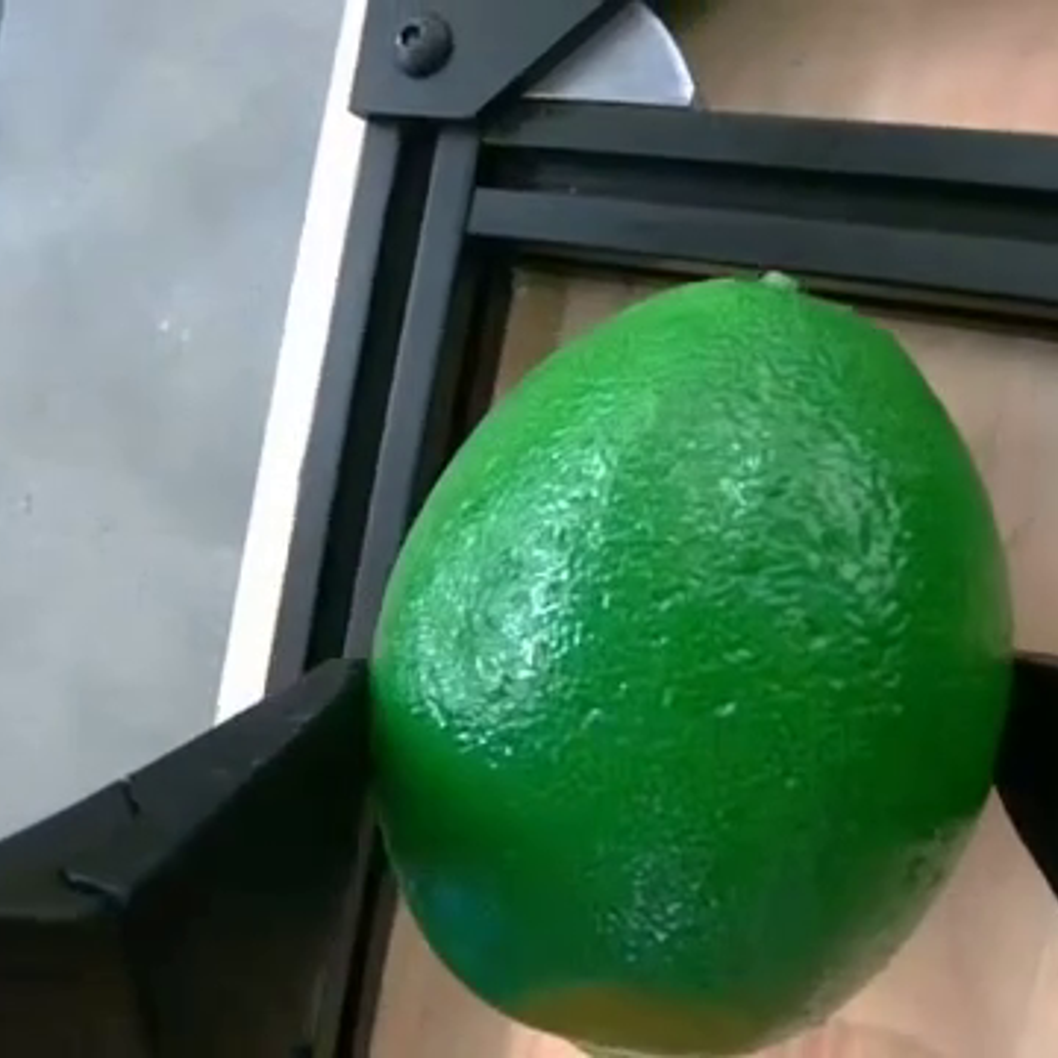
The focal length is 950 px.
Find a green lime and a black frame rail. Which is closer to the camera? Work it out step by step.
Green lime: at (692, 677), depth: about 8.2 cm
Black frame rail: at (806, 189), depth: about 12.6 cm
Compare the depths: 8.2 < 12.6
Closer: green lime
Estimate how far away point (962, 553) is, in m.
0.09
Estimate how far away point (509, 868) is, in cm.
8.6
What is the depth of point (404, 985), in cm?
16.5
